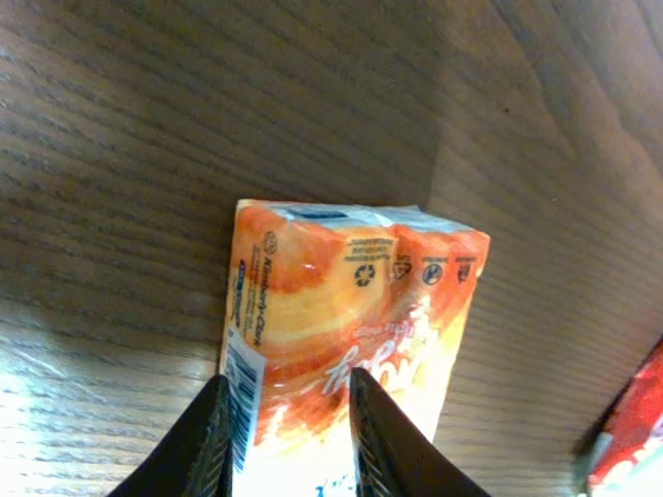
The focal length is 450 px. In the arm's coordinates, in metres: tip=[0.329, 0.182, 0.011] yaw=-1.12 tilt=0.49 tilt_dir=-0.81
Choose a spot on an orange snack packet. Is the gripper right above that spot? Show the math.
Orange snack packet: pixel (354, 275)
Spot straight below the gripper: (279, 410)
Gap right in the image ≈ 0.011 m
Gap up in the image ≈ 0.032 m
Image right, in the arm's axes = (cos(yaw), sin(yaw)) = (cos(-1.12), sin(-1.12)) = (0.436, -0.900)
Image up, in the arm's axes = (-sin(yaw), cos(yaw)) = (0.900, 0.436)
Move = gap right × image right + gap up × image up = 0.011 × (0.436, -0.900) + 0.032 × (0.900, 0.436) = (0.034, 0.004) m
Target = tip + move = (0.329, 0.182) + (0.034, 0.004) = (0.363, 0.186) m
Length of the move = √(0.034² + 0.004²) = 0.034 m
Lined up (within 0.02 m)? 0.034 ≥ 0.02, so no
